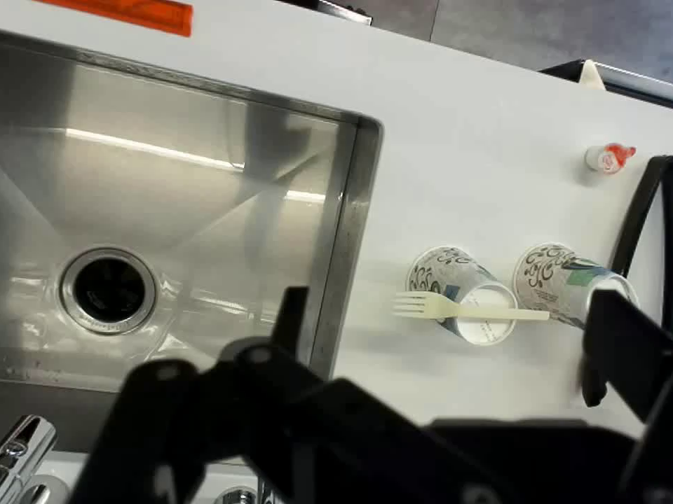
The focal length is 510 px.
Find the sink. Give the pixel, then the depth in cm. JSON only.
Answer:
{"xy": [345, 239], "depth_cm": 57.9}

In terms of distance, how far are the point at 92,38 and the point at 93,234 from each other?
0.216 meters

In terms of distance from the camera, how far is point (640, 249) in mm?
596

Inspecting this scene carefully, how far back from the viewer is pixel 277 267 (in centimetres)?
60.3

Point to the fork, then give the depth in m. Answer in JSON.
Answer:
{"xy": [493, 313], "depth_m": 0.460}

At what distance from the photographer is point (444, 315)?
0.459m

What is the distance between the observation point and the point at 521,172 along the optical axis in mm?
560

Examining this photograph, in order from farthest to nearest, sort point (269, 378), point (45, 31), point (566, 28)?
point (566, 28) → point (45, 31) → point (269, 378)

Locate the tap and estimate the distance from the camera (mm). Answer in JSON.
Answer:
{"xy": [3, 462], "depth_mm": 284}

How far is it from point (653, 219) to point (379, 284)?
1.086 ft

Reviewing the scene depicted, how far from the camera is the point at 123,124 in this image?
1.785 ft

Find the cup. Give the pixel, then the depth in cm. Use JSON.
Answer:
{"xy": [454, 273], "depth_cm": 49.4}

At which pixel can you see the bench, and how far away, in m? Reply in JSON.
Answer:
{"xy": [458, 176], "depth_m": 0.550}

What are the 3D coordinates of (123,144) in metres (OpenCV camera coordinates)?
(-0.226, -0.114, 0.552)

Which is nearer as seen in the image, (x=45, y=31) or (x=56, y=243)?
(x=45, y=31)

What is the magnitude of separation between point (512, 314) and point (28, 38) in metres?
0.508

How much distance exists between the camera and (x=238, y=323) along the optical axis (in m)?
0.618

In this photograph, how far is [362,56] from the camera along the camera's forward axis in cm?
51.3

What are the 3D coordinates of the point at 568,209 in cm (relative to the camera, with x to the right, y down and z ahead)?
(26.3, -4.8, 57.6)

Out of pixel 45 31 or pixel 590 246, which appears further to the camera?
pixel 590 246

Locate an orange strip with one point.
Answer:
(139,16)

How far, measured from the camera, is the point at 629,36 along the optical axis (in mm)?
1463

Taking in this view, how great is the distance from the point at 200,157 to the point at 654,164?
0.505 metres
